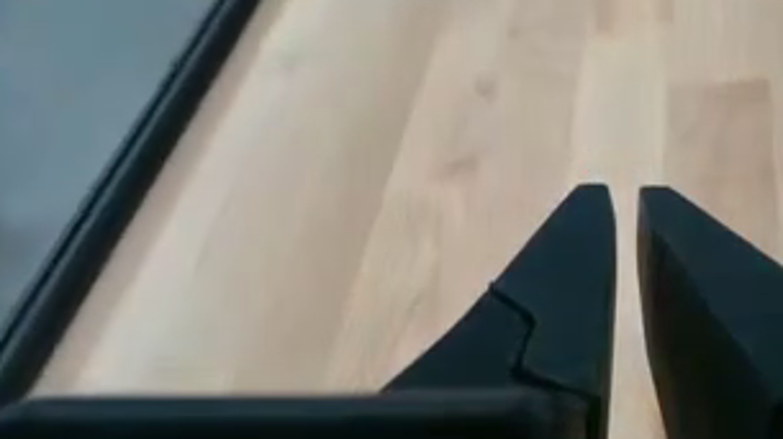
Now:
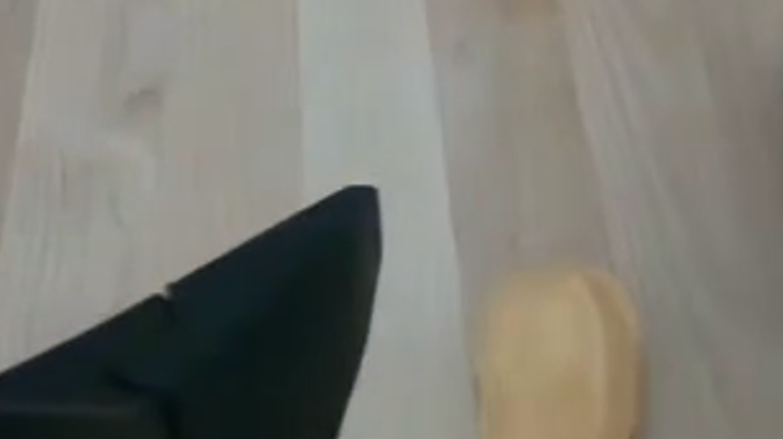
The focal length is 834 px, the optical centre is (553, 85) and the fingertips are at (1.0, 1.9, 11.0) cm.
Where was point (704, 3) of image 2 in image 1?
out of view
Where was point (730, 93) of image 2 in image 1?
out of view
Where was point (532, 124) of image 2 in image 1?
[734, 190]
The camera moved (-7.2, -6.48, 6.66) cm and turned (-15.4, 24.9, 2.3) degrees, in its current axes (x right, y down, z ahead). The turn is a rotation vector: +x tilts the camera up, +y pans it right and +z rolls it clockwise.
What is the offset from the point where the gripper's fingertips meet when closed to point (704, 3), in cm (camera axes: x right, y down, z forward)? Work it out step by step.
Match in image 1: out of view, so can't triangulate
Estimated depth ≈ 30.6 cm
Right of the camera = (x - centre x) · depth / focal length = (704 - 553) · 30.6 / 834 = 5.5 cm
Down from the camera = (y - centre y) · depth / focal length = (3 - 85) · 30.6 / 834 = -3.0 cm
Offset = (right, down, depth) - fingertips = (5.5, -3.0, 30.6) - (1.0, 1.9, 11.0) = (4.5, -4.9, 19.6) cm
Would closing now pinch that exact spot? no
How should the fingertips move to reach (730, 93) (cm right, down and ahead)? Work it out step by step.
Match in image 1: out of view, so can't triangulate
Estimated depth ≈ 28.8 cm
Right of the camera = (x - centre x) · depth / focal length = (730 - 553) · 28.8 / 834 = 6.1 cm
Down from the camera = (y - centre y) · depth / focal length = (93 - 85) · 28.8 / 834 = 0.3 cm
Offset = (right, down, depth) - fingertips = (6.1, 0.3, 28.8) - (1.0, 1.9, 11.0) = (5.1, -1.6, 17.8) cm
Would closing now pinch that exact spot? no
